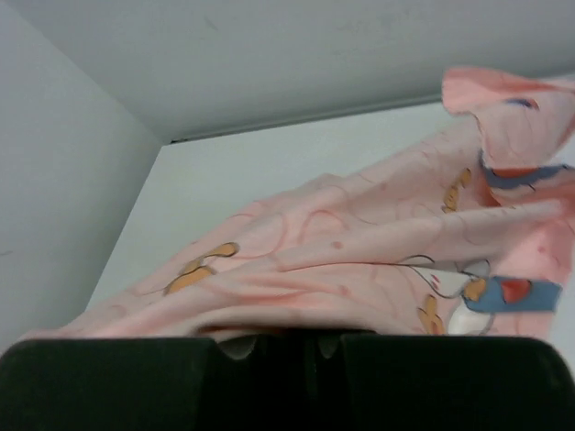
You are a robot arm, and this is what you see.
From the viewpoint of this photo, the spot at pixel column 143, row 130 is 35.4 in away.
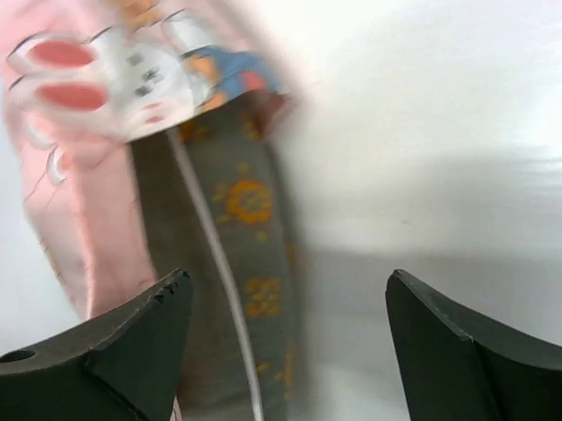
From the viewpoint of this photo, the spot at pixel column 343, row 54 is 8.3 in away.
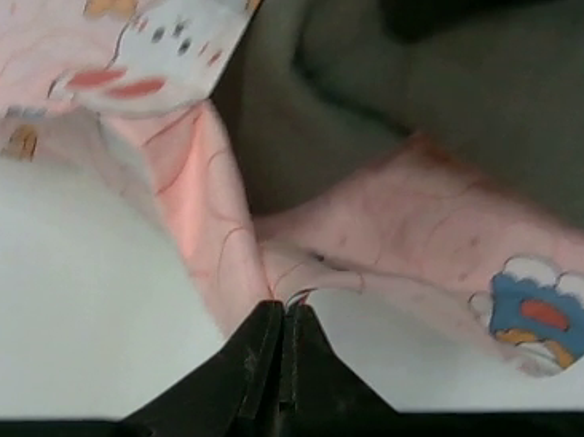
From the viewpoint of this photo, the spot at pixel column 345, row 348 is 13.9 in away.
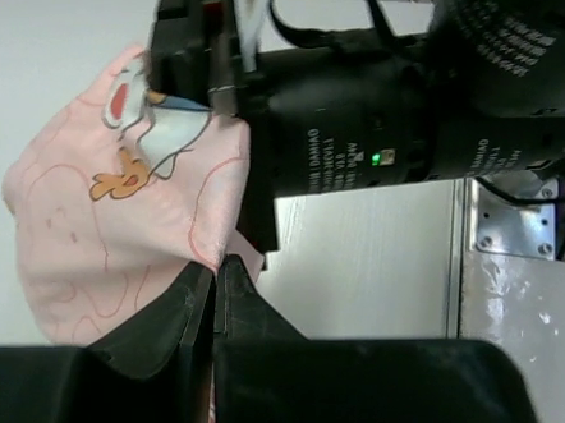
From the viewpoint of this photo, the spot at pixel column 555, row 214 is 22.9 in away.
